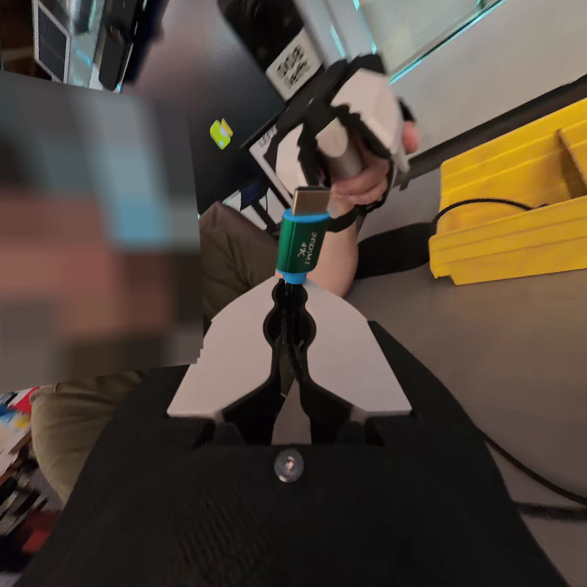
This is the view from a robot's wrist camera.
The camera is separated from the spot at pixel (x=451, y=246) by 0.31 metres.
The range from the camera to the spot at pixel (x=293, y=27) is 0.18 metres.
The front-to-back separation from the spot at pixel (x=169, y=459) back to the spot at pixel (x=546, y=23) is 1.61 metres.
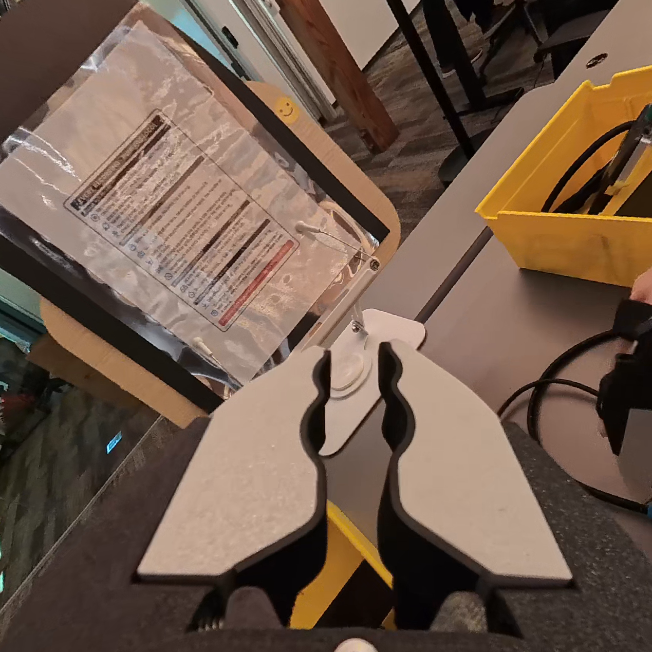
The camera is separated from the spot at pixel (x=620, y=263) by 0.38 metres.
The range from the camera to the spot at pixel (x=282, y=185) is 0.47 metres.
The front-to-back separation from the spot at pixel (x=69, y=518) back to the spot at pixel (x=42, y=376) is 2.37 metres.
